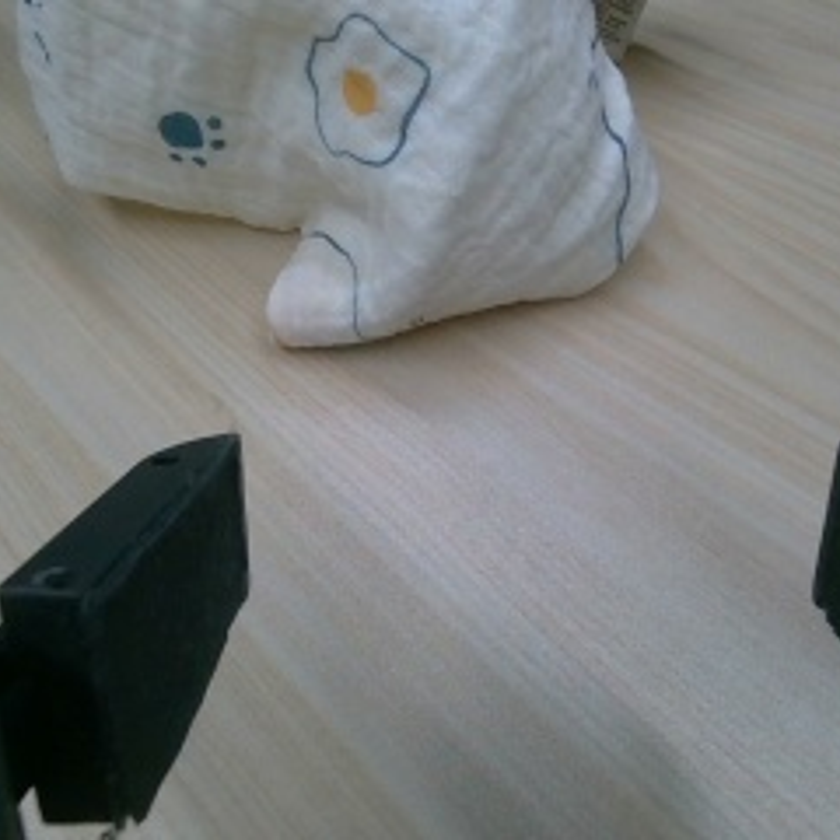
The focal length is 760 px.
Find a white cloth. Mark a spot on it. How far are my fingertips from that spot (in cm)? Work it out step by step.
Where the fingertips would meet: at (517, 463), depth ≈ 11.2 cm
White cloth: at (404, 127), depth ≈ 15.8 cm
Ahead = object depth − fingertip depth = 15.8 − 11.2 = 4.6 cm
Right of the fingertips ≈ -2.0 cm
Down from the fingertips ≈ -6.7 cm
Distance = √(ahead² + right² + down²) = √(4.6² + (-2.0)² + (-6.7)²) = 8.4 cm
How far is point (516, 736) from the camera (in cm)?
13.3
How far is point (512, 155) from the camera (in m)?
0.16
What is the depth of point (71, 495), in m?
0.16
